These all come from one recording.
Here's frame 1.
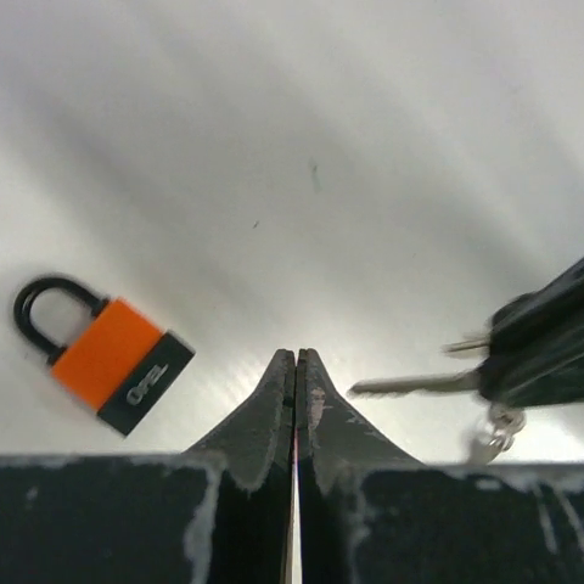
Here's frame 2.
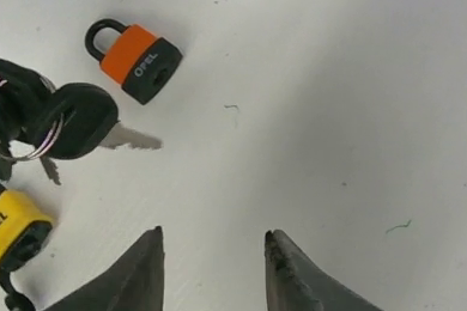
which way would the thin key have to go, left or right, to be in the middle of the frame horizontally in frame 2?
Right.

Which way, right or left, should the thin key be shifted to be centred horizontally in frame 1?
Left.

